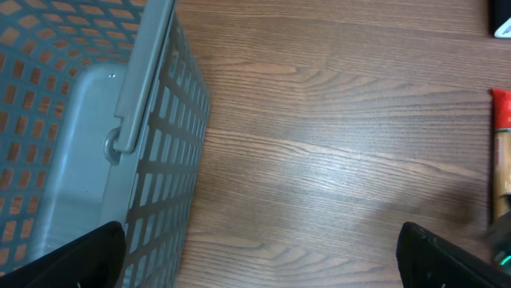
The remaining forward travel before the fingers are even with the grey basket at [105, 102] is 14.1 in.
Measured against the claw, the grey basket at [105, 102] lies left.
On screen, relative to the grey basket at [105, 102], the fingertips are lower.
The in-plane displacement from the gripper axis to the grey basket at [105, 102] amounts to 10.2 in left and 2.3 in down.
